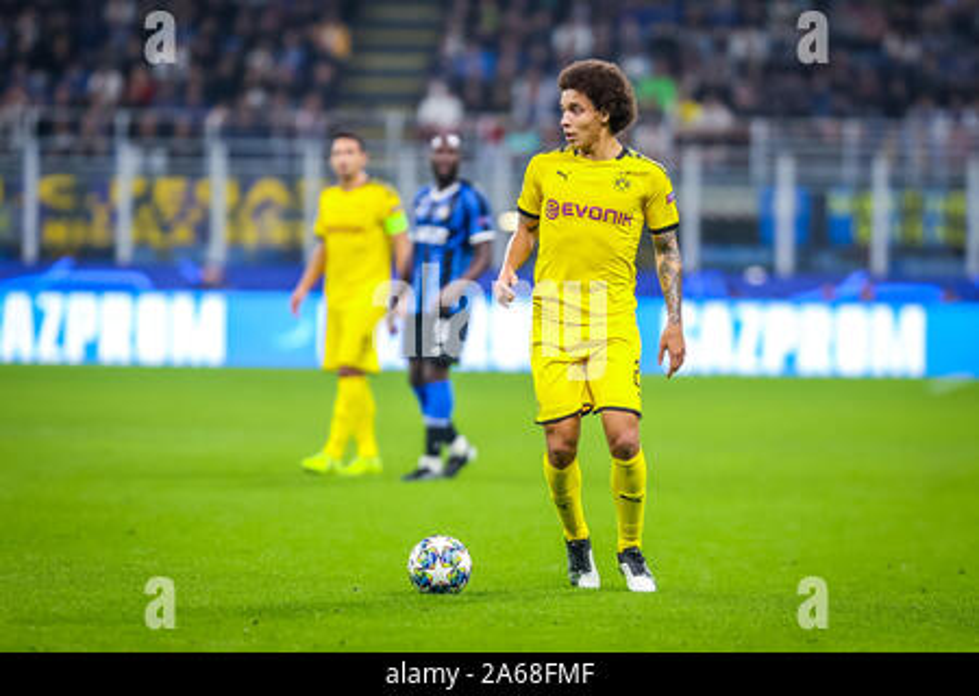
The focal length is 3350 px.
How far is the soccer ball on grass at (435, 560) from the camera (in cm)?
1429.7
